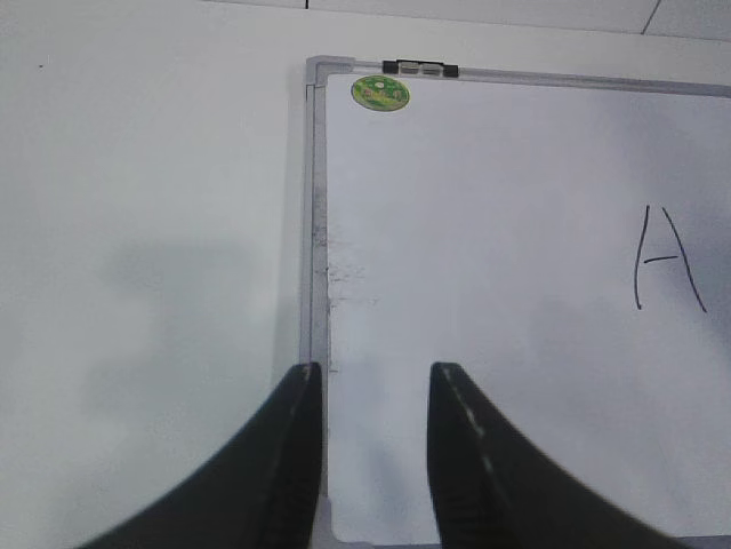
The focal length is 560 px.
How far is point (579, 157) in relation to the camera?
46.9cm

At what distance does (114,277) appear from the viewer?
0.345 meters

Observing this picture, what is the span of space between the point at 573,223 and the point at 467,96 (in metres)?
0.158

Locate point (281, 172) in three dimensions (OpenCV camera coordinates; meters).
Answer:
(-0.063, -0.062, 0.420)

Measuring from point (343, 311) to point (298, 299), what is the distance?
3.0 cm

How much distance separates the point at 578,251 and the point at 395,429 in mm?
195

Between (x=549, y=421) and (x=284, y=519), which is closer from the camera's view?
(x=284, y=519)

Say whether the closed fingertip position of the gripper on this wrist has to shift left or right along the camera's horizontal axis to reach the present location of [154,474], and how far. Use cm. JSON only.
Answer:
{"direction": "left", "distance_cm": 10.7}

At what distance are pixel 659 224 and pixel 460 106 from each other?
18.7cm

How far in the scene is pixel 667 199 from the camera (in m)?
0.451

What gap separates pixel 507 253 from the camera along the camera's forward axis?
1.290ft

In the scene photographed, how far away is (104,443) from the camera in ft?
0.934

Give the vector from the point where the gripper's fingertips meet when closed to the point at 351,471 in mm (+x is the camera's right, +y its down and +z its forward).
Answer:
(-10, 74, 167)

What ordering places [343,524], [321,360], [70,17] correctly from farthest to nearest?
[70,17], [321,360], [343,524]

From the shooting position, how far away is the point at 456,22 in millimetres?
583

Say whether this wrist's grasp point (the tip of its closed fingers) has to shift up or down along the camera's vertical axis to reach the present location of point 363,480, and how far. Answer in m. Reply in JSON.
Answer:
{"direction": "down", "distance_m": 0.078}

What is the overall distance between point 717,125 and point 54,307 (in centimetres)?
56.2

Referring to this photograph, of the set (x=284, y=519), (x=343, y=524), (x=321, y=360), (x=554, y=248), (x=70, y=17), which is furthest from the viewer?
(x=70, y=17)

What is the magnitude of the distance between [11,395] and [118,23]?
0.350 m

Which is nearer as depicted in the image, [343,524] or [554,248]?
[343,524]

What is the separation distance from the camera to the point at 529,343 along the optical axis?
34.9 centimetres

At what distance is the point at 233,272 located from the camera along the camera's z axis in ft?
1.176

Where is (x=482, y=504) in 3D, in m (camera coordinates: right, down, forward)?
(0.015, 0.033, 0.074)

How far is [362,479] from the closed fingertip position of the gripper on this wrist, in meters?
0.182

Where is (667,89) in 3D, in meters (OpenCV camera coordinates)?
(0.292, -0.161, 0.550)

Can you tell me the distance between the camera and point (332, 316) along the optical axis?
1.125 ft

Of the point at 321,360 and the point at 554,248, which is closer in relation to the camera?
the point at 321,360
